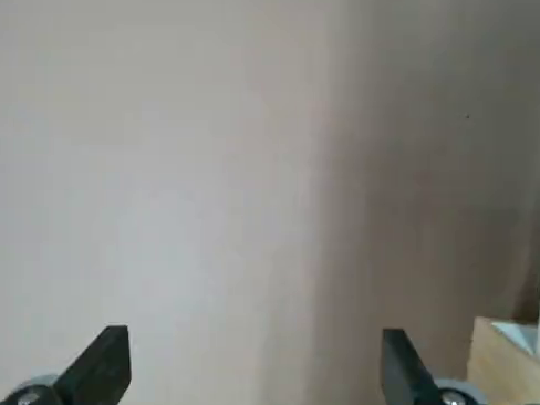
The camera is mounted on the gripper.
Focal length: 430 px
The depth of the spot at [405, 200] is 22 inches.
Measured from the camera, the spot at [69, 246] is 22 inches away.
The camera is separated from the spot at [245, 159] by 22 inches.
The camera sees the spot at [8, 214] at a depth of 22 inches.
Looking through the camera, the spot at [270, 282] is about 22 inches away.
